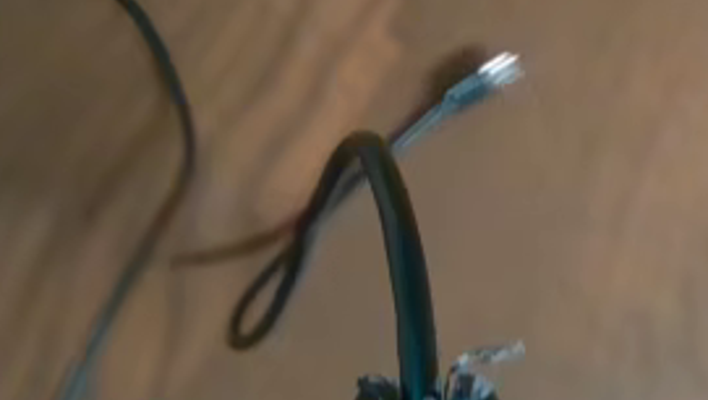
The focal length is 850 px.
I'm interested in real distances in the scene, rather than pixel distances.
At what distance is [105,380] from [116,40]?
137mm

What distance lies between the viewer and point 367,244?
1.104 ft

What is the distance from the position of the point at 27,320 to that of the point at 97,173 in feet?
0.197

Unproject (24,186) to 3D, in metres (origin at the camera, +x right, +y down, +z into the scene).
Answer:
(-0.125, -0.005, 0.334)

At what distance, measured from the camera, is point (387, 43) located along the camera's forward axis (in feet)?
1.199

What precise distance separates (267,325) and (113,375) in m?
0.057

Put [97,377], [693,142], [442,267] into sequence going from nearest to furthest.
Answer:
1. [97,377]
2. [442,267]
3. [693,142]

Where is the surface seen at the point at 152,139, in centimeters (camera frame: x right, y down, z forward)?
(-7.9, -2.4, 34.4)

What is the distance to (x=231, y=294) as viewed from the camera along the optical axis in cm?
32.8

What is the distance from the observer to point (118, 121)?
345 millimetres

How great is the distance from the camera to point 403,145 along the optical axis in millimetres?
351

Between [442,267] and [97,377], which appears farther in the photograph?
[442,267]

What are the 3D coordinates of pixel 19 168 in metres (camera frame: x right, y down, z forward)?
(-0.128, -0.013, 0.336)

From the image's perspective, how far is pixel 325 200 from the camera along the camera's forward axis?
13.46 inches

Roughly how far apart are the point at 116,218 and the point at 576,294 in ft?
0.600

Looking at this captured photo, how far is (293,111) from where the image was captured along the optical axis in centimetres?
35.2

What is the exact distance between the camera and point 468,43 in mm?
369

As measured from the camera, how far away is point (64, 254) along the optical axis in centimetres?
32.8

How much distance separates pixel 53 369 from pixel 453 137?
0.177m

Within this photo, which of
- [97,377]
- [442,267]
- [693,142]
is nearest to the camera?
[97,377]

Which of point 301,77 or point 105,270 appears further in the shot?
point 301,77

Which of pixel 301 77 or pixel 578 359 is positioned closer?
pixel 578 359

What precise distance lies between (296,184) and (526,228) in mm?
95
